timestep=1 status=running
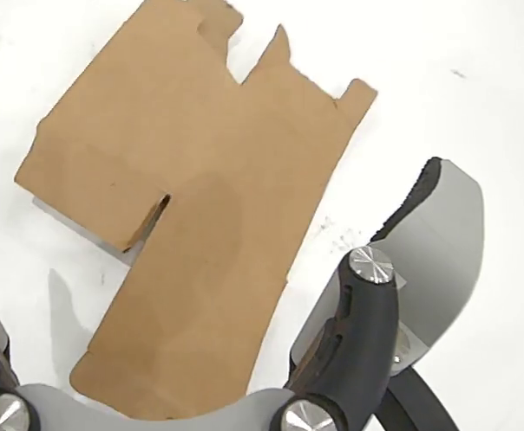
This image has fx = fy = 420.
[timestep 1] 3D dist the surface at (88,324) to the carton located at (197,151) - 0.11 metres
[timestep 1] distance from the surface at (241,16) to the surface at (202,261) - 0.17 metres
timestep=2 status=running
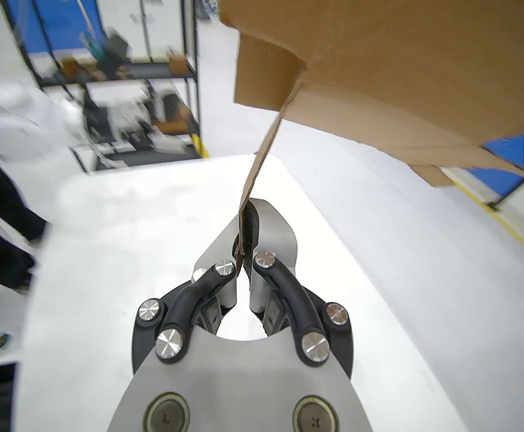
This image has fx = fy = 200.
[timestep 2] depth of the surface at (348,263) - 0.40 metres
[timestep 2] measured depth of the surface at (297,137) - 2.17 metres
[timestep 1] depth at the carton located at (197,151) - 0.24 metres
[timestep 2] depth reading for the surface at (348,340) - 0.06 metres
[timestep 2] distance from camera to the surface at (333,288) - 0.36 metres
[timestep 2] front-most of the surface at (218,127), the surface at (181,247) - The surface at (181,247)
